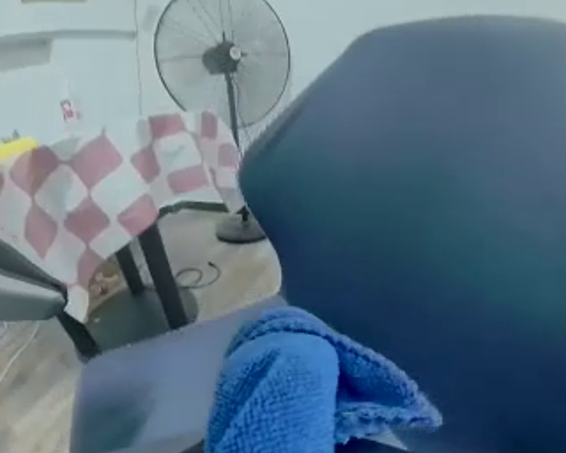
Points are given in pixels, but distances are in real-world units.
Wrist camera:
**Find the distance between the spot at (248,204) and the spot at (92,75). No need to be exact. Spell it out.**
One hundred eighty-four centimetres.

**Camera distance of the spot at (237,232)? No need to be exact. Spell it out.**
One hundred seventy-three centimetres.

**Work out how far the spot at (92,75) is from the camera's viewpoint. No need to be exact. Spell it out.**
One hundred forty-five centimetres.

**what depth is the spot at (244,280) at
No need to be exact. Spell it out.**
One hundred thirty-one centimetres.

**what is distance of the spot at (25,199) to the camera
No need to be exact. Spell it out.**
Thirty-four centimetres.

